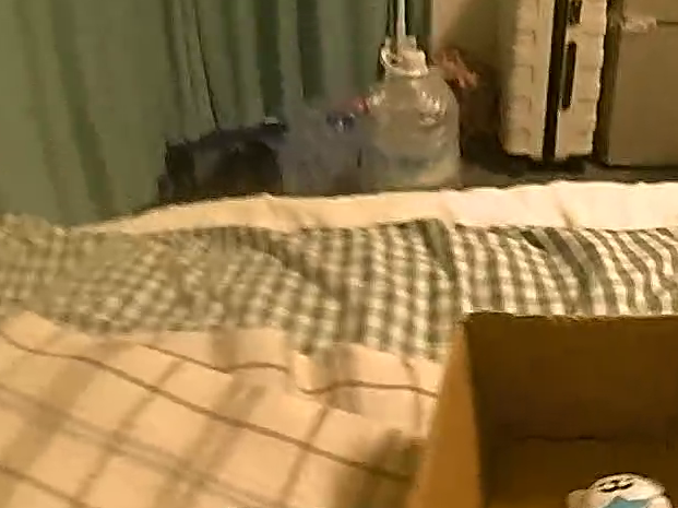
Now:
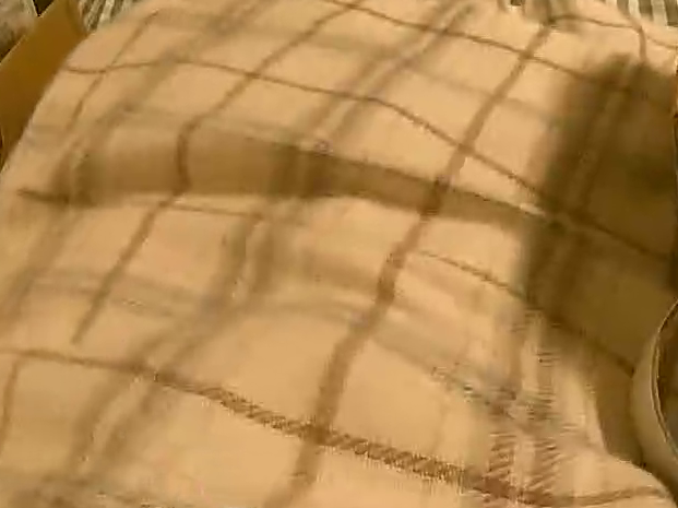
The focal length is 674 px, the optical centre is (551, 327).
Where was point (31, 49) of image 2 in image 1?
out of view
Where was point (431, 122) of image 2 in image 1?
out of view
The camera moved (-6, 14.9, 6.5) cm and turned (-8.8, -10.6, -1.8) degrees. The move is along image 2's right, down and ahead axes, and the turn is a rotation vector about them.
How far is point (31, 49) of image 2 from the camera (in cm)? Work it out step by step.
In image 1: out of view, so can't triangulate
Depth by eye: about 36.2 cm
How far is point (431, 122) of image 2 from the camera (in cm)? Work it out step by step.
In image 1: out of view, so can't triangulate
Depth by eye: about 26.9 cm
